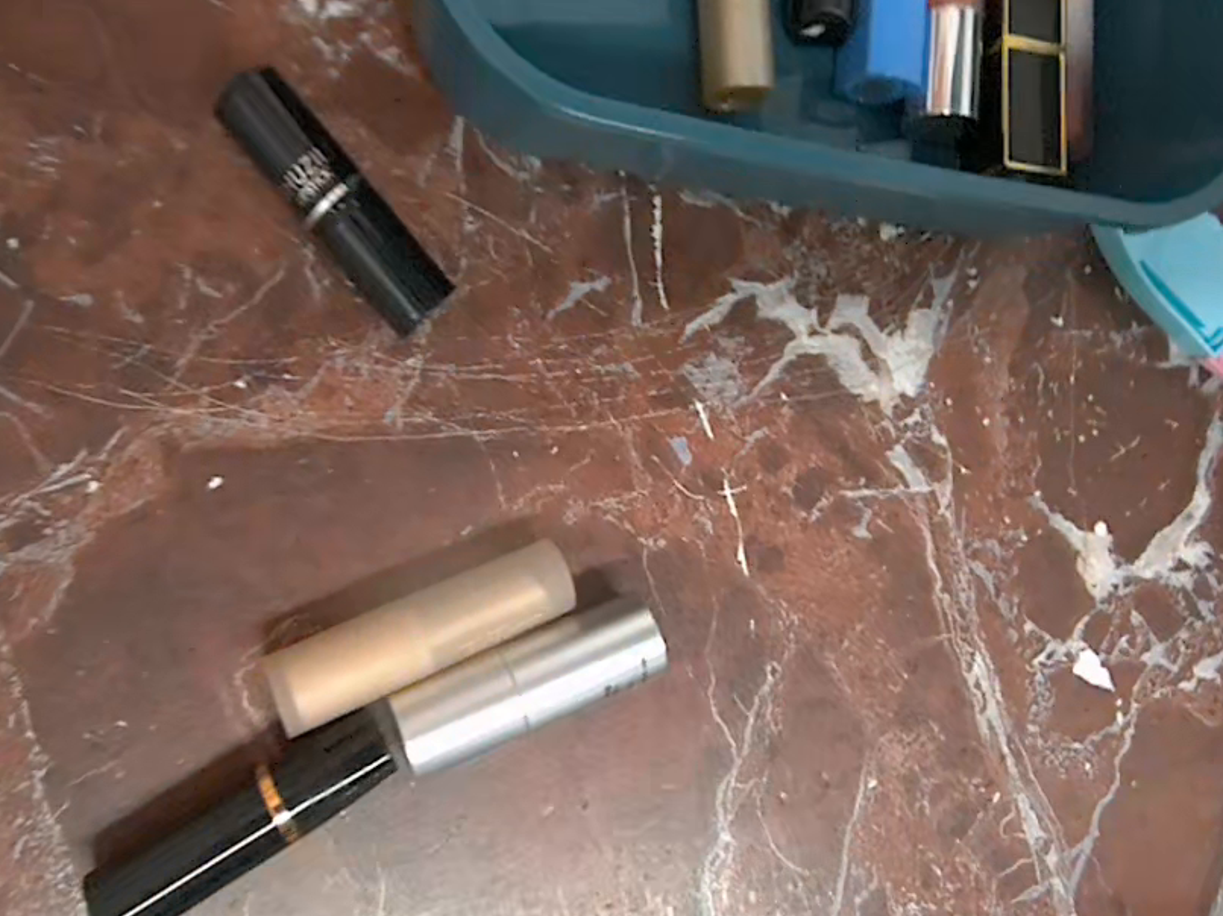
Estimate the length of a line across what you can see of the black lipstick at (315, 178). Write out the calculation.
Real size ≈ 7.5 cm
Edges: (234, 78), (428, 315)
Apparent size = sqrt((428 - 234)^2 + (315 - 78)^2) = 306 px
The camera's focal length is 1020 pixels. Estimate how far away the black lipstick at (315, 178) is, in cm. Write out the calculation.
Depth = focal length * real size / apparent size = 1020 * 7.5 / 306 = 25.0 cm
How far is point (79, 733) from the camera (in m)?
0.260
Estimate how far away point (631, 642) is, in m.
0.274
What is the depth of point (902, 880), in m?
0.313
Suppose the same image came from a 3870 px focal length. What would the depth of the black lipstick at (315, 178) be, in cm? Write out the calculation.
Depth = focal length * real size / apparent size = 3870 * 7.5 / 306 = 94.9 cm
